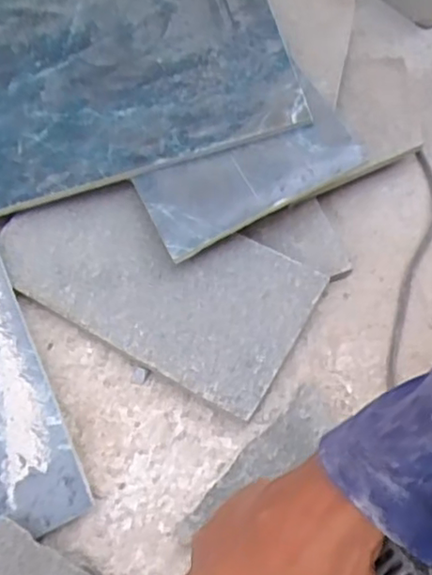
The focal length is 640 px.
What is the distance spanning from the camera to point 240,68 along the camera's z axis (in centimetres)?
61.0

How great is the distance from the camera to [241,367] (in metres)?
0.556

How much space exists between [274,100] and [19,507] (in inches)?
16.13

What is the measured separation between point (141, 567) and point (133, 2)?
1.759 ft

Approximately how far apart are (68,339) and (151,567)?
0.203 m

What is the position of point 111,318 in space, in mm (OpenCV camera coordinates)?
(-93, 28, 576)

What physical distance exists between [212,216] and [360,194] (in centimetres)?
17.5

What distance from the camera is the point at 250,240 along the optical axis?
60.0 cm

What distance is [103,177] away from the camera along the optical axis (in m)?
0.594

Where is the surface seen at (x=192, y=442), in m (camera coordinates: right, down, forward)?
(-0.020, 0.130, 0.549)

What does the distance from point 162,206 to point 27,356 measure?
176mm

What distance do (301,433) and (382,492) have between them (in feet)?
0.973

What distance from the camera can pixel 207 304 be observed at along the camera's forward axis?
580 millimetres

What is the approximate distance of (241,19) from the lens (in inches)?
24.81

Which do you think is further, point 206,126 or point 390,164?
point 390,164

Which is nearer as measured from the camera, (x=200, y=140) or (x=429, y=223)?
(x=200, y=140)

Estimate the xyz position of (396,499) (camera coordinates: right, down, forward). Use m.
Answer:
(0.069, 0.080, 0.249)

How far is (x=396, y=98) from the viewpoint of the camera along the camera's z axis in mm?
668

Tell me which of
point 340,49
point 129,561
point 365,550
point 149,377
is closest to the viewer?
point 365,550

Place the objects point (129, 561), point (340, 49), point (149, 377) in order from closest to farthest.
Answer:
point (129, 561) < point (149, 377) < point (340, 49)

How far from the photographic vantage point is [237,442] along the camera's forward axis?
54.6cm

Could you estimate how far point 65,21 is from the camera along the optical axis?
673mm

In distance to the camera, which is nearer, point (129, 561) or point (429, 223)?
point (129, 561)
